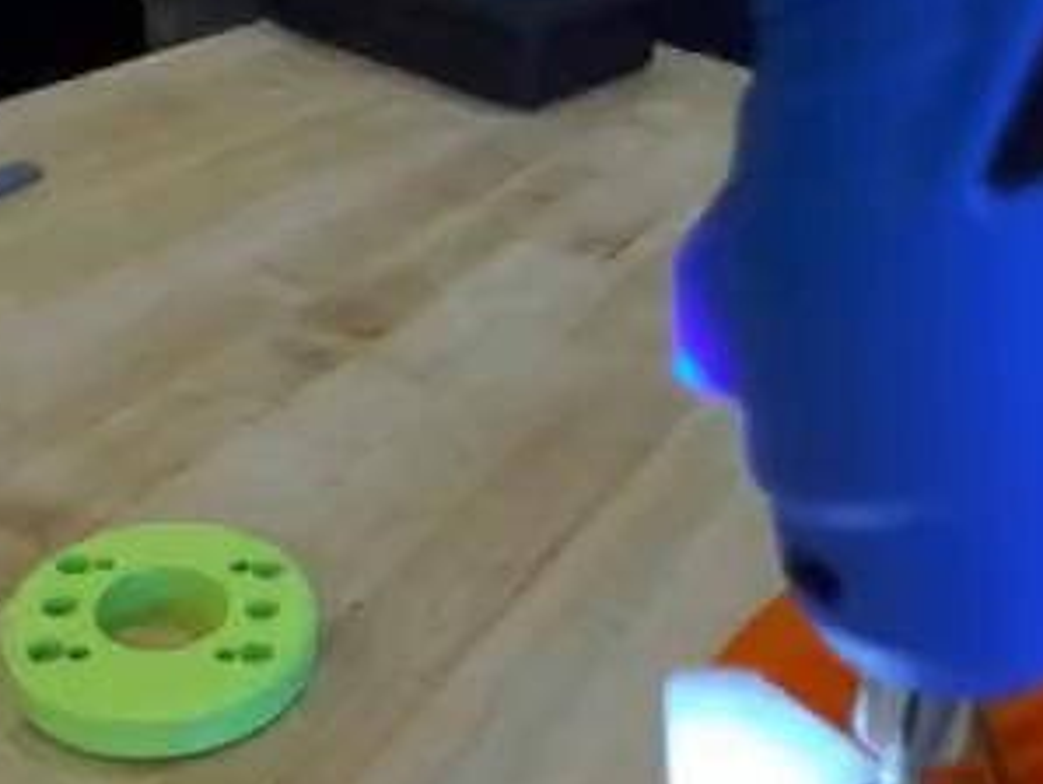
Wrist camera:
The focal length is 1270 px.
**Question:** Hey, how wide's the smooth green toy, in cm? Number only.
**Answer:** 8.7

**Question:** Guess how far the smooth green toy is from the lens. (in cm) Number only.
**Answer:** 39.8

